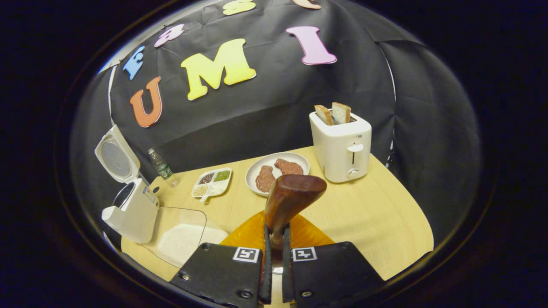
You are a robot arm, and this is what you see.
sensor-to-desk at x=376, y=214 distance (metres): 0.197
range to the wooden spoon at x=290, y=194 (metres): 0.071
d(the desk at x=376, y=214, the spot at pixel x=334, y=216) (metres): 0.096
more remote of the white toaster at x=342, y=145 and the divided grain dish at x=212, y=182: divided grain dish
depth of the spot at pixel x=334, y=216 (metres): 0.235
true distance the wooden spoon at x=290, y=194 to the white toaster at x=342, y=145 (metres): 0.228
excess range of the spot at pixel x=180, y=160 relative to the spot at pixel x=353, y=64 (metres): 0.219
